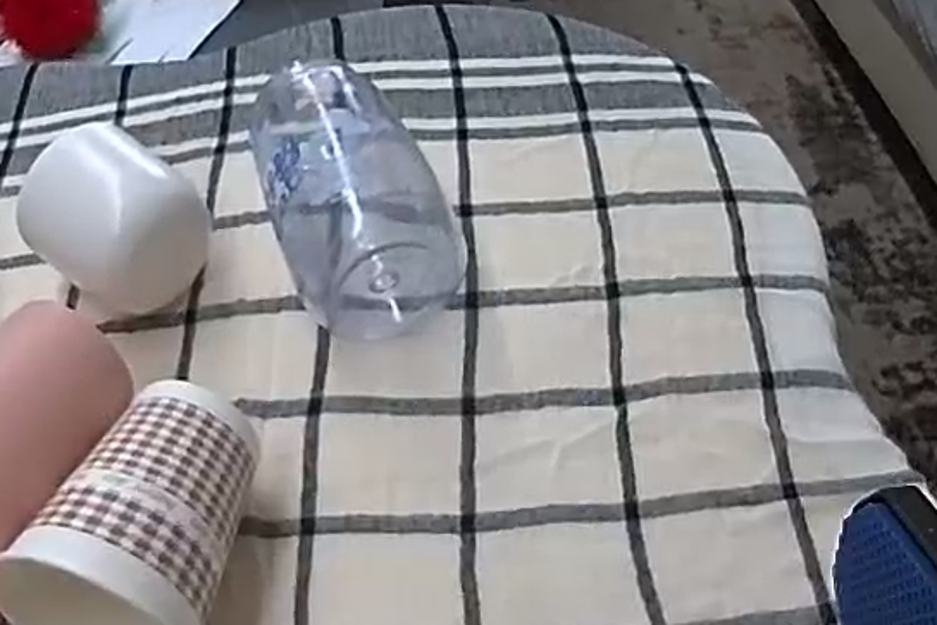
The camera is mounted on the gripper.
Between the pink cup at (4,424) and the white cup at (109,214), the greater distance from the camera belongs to the white cup.
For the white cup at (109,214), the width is 85 millimeters.
